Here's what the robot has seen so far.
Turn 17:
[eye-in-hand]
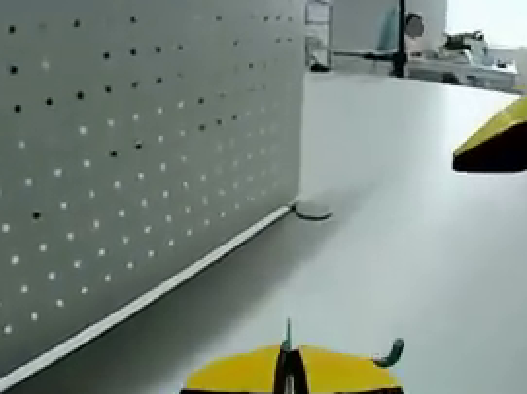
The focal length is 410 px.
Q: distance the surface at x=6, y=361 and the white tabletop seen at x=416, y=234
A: approx. 47.1 cm
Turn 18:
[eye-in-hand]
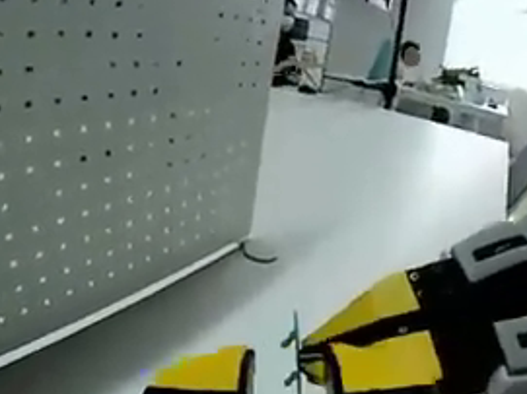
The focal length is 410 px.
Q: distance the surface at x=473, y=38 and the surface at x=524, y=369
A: approx. 564.1 cm
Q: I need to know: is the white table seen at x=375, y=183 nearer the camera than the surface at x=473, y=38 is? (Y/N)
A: Y
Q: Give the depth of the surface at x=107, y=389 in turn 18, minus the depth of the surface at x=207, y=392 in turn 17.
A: 23.2 cm
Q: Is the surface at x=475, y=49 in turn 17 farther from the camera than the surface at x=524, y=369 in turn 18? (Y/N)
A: Y
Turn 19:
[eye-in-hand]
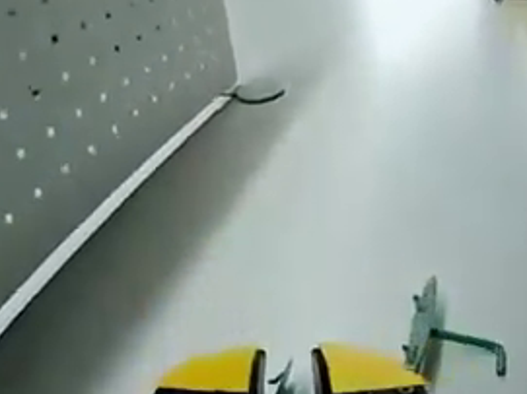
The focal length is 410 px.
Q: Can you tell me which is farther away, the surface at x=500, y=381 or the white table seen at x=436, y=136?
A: the white table seen at x=436, y=136
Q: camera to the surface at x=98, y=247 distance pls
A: approx. 24.9 cm
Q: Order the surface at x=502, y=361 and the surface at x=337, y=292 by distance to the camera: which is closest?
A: the surface at x=502, y=361
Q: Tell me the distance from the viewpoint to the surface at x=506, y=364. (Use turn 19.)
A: approx. 13.8 cm
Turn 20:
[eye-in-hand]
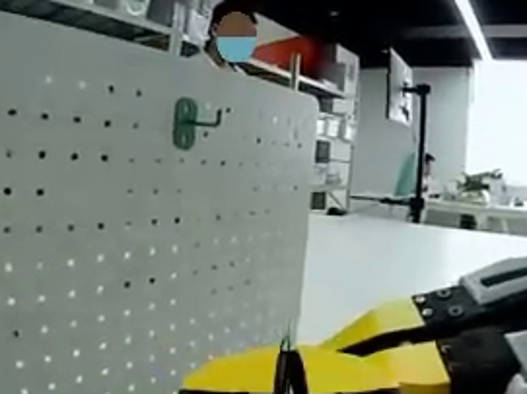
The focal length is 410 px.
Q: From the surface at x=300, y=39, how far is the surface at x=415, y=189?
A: approx. 291.4 cm
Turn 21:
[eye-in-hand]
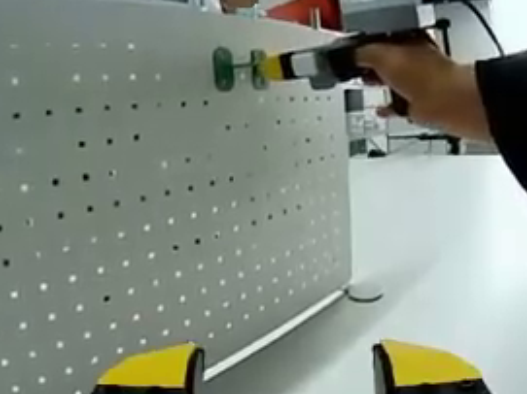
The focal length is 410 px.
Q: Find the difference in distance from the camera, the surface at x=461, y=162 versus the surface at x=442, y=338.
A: approx. 120.4 cm
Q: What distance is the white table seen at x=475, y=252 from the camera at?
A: approx. 65.2 cm
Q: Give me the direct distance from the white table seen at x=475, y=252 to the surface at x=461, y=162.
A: approx. 111.8 cm
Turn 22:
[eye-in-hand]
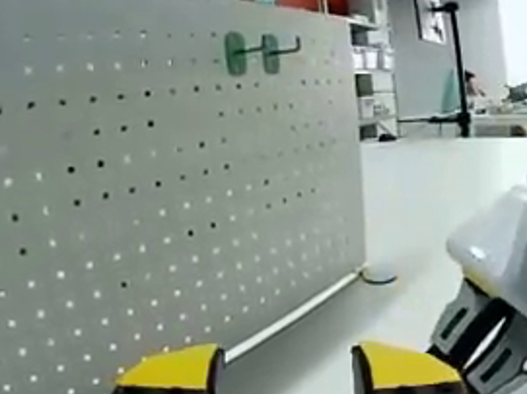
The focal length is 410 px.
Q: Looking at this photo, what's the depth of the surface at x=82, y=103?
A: approx. 28.8 cm
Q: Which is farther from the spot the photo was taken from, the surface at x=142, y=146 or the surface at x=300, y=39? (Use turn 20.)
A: the surface at x=300, y=39
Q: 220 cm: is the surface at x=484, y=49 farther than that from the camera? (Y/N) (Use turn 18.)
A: Y
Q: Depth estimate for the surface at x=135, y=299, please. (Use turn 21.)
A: approx. 34.1 cm
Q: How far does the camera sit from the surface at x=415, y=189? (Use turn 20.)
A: approx. 213.8 cm
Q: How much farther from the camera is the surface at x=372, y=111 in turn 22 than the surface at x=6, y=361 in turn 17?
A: 404.5 cm
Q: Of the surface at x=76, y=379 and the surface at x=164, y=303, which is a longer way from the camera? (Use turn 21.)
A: the surface at x=164, y=303
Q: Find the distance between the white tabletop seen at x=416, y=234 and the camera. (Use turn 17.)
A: approx. 50.2 cm
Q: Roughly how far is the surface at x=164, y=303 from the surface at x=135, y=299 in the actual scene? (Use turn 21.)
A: approx. 3.2 cm
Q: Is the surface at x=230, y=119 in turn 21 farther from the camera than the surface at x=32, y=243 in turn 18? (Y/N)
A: Y
